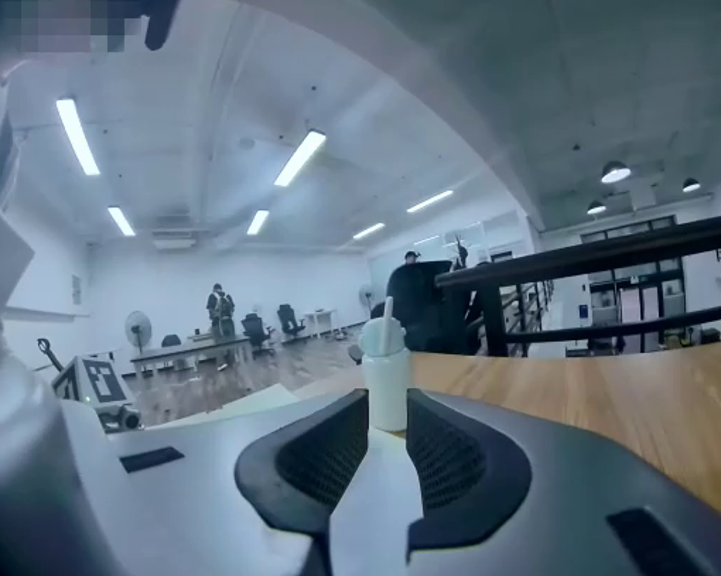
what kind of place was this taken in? a large open office or workshop room
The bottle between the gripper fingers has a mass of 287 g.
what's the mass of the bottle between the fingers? The bottle's mass is 287 g.
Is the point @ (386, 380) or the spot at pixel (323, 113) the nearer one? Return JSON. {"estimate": "point @ (386, 380)"}
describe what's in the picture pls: A gripper with black textured fingers is around a pale bottle with a straw on a wooden surface, with people, desks, chairs and a fan in the bright room behind.
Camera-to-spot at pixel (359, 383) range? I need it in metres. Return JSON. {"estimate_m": 0.54}
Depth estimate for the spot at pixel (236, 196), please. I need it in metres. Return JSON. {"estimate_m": 3.62}
